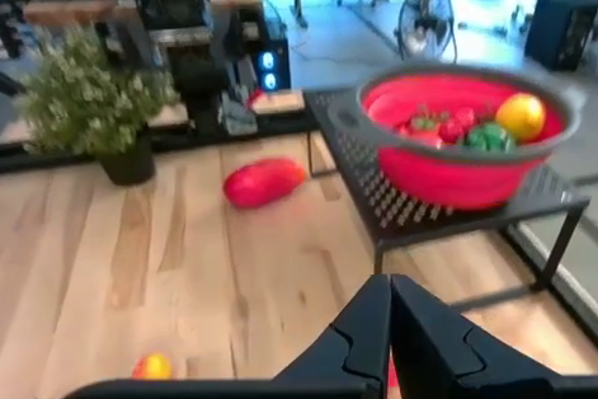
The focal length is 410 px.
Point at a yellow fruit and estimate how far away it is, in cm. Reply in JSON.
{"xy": [521, 112], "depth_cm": 37.2}
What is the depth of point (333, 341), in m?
0.069
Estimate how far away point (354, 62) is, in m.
3.106
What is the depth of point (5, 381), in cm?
38.3
